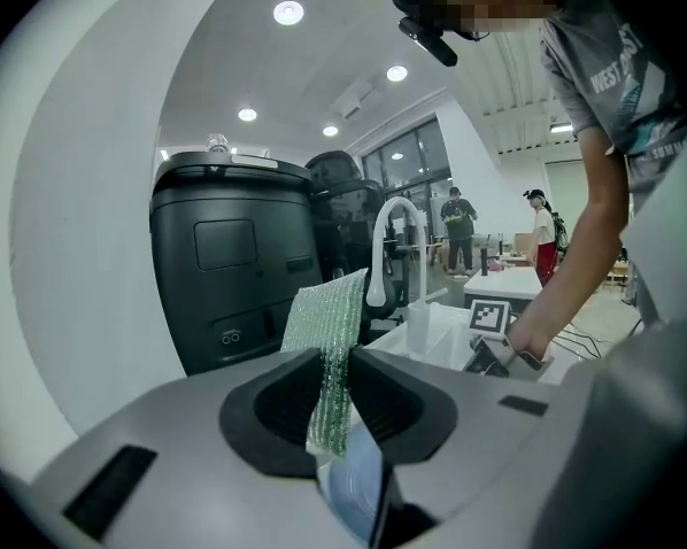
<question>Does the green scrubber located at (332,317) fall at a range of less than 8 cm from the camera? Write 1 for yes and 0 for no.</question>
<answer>0</answer>
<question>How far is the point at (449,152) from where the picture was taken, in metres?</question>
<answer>Approximately 3.649 m.</answer>
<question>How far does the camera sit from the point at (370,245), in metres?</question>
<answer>Approximately 0.778 m.</answer>
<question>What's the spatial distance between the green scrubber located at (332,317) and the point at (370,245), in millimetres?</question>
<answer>Roughly 693 mm.</answer>
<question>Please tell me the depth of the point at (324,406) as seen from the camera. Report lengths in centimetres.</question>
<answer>Depth: 10.2 cm.</answer>
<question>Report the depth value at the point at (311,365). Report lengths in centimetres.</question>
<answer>Roughly 9.7 cm from the viewpoint.</answer>
